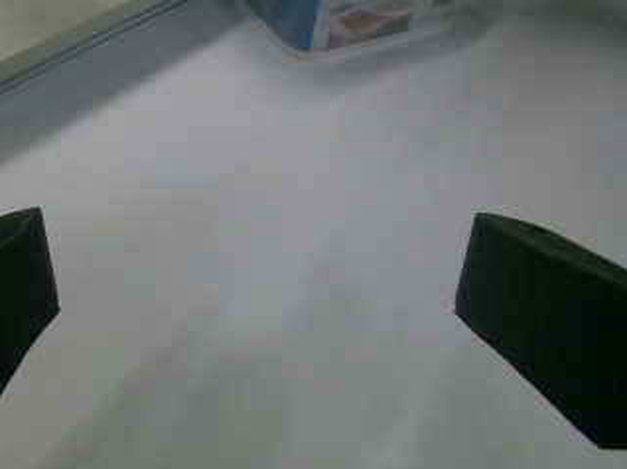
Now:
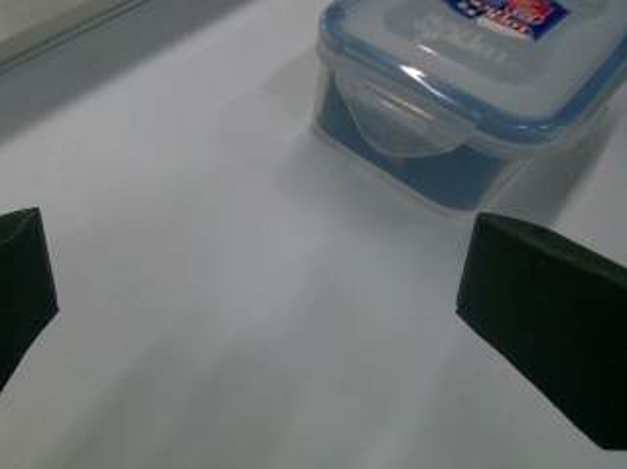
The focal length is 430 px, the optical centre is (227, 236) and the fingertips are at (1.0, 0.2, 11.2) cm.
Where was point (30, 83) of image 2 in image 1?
[58, 88]
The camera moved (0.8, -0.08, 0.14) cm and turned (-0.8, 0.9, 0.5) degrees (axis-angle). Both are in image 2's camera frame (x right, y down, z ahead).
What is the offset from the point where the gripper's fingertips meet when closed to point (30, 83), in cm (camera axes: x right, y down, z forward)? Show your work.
Same point in image 1: (58, 88)
Lens distortion: small
With the camera's turn undone = (58, 88) rotated by (0.8, -0.9, -0.5) degrees = (48, 82)
Shift in x = 48 - 30 = 18 px
Pixels from centre = 48 - 227 = -179 px
Depth = (focal length * move right - pixels from centre * move ahead) / shift = (430 * 0.8 - (-179) * 0.14) / 18 = (344 - (-25.06)) / 18 = 369.06 / 18 = 20.5 cm
Right of the camera ≈ -9.5 cm
Down from the camera ≈ -7.4 cm
Offset = (right, down, depth) - fingertips = (-9.5, -7.4, 20.5) - (1.0, 0.2, 11.2) = (-10.5, -7.6, 9.3) cm
Between the fingers? no
